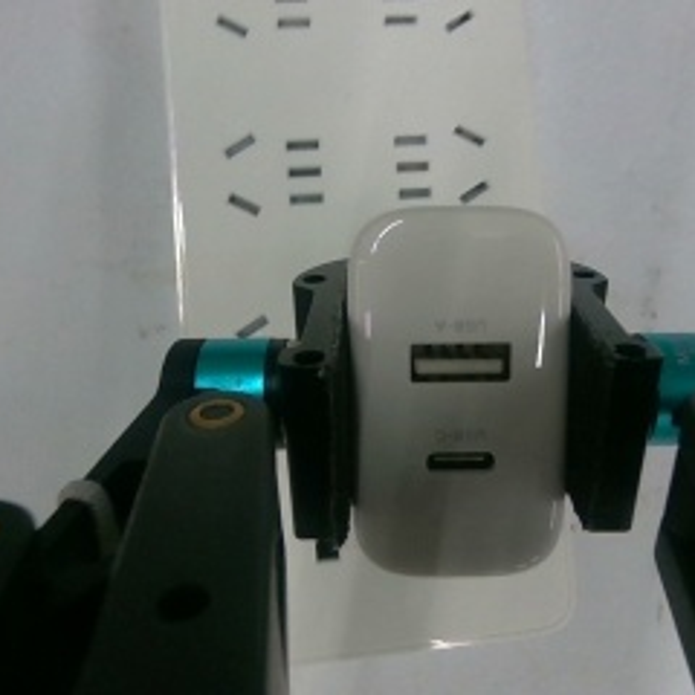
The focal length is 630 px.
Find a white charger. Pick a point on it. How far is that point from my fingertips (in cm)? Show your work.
Where the fingertips would meet: pixel (443, 383), depth ≈ 11.2 cm
White charger: pixel (458, 267), depth ≈ 9.4 cm
Forward = object depth - fingertip depth = 9.4 - 11.2 = -1.8 cm
Right of the fingertips ≈ 0.1 cm
Down from the fingertips ≈ -1.8 cm
Straight-line distance = sqrt(forward^2 + right^2 + down^2) = sqrt((-1.8)^2 + 0.1^2 + (-1.8)^2) = 2.5 cm
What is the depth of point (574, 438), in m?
0.095
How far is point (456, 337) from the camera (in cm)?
9.4
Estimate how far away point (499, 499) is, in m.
0.097
